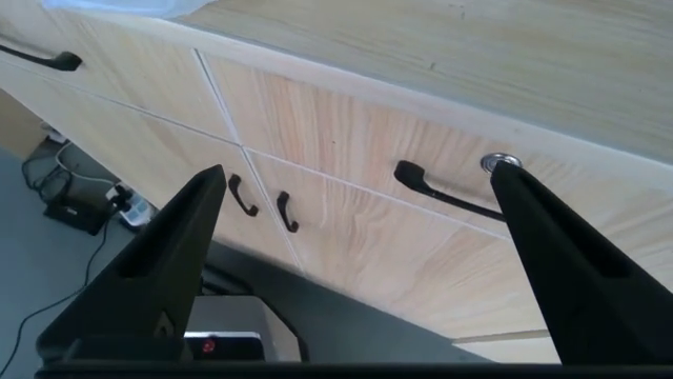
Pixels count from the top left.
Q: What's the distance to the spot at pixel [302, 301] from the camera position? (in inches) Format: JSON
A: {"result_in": 39.7}
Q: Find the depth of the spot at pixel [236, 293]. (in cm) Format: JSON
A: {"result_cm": 101.4}
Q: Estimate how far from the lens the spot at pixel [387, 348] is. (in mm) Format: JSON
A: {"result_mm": 977}
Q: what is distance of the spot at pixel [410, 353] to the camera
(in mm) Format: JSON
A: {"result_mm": 974}
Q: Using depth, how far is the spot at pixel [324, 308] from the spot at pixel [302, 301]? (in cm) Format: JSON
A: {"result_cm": 6.8}
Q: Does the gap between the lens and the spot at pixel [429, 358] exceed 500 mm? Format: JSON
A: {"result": true}
